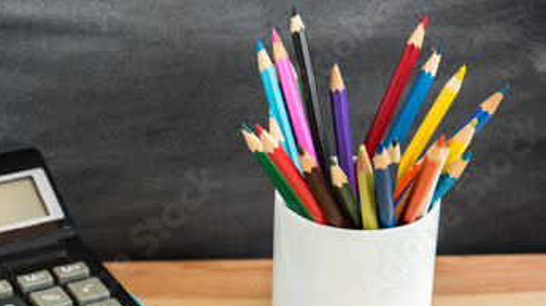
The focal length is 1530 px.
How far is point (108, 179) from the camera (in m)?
0.959
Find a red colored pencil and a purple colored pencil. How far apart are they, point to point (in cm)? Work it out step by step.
Red colored pencil: pixel (396, 87), depth ≈ 80.2 cm
Purple colored pencil: pixel (343, 127), depth ≈ 79.2 cm
Offset across the image ≈ 3.6 cm
Depth offset = 80.2 − 79.2 = 1.0 cm
Total distance = √(offset across the image² + depth offset²) = √(3.6² + 1.0²) = 3.7 cm
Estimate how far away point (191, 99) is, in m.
0.934
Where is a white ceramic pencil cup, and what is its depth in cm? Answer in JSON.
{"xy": [351, 303], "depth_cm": 79.6}
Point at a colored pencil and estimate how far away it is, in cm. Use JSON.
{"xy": [310, 91], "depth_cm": 80.0}
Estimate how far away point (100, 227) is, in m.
0.975
